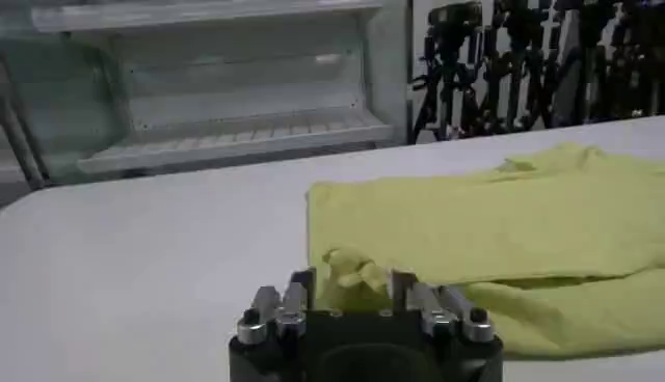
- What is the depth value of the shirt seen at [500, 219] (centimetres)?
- 35.5 cm
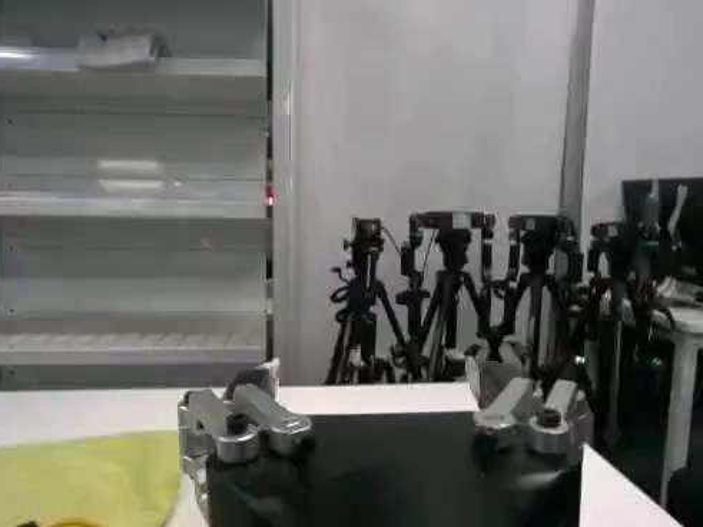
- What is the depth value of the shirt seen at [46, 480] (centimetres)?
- 50.2 cm
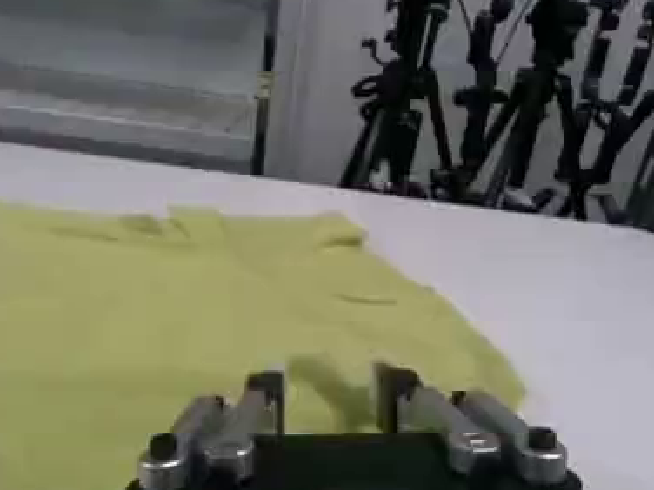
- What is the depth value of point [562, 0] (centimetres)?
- 106.0 cm
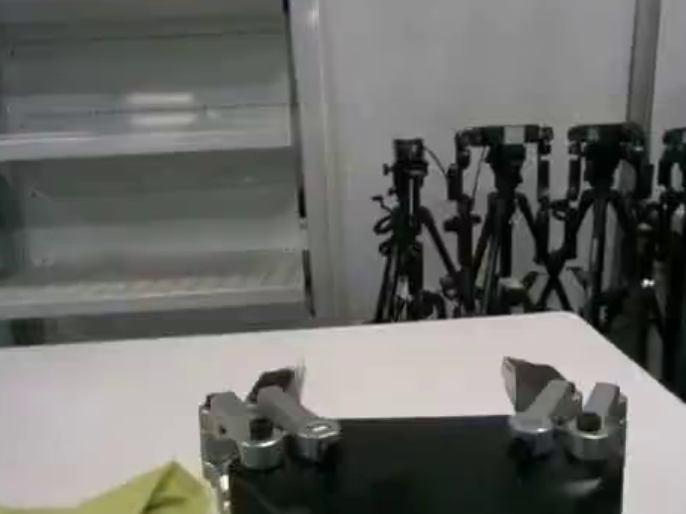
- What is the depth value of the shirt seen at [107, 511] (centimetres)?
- 40.2 cm
